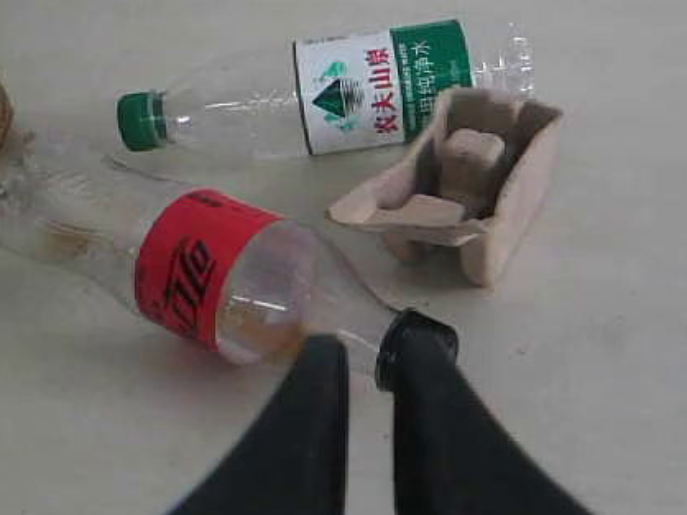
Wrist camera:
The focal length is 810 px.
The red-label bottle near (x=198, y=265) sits twenty-one centimetres from the gripper's fingertips.
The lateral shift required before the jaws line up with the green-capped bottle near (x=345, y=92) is one centimetre left.
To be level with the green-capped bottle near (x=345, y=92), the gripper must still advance thirty-one centimetres.
